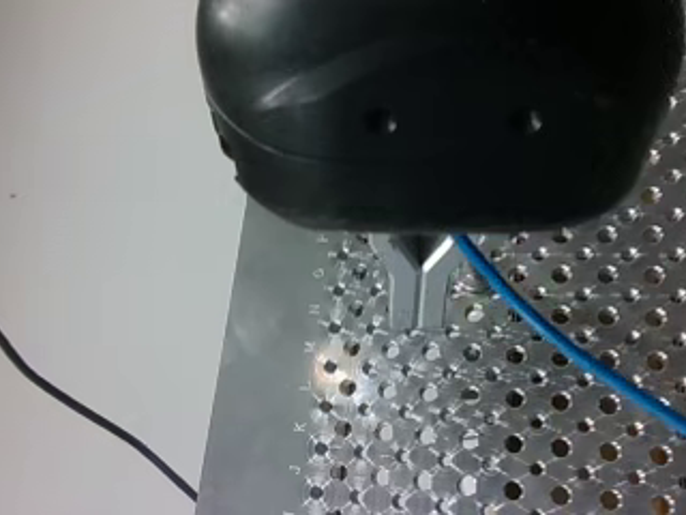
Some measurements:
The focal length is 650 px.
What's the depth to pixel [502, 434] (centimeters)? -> about 29.2 cm
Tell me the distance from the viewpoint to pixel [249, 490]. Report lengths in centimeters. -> about 31.7 cm
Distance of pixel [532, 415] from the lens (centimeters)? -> about 29.1 cm
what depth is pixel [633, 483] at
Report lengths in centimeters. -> about 27.0 cm
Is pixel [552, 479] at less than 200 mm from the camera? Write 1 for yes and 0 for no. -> 0
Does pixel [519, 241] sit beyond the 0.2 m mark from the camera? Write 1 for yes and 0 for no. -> 1
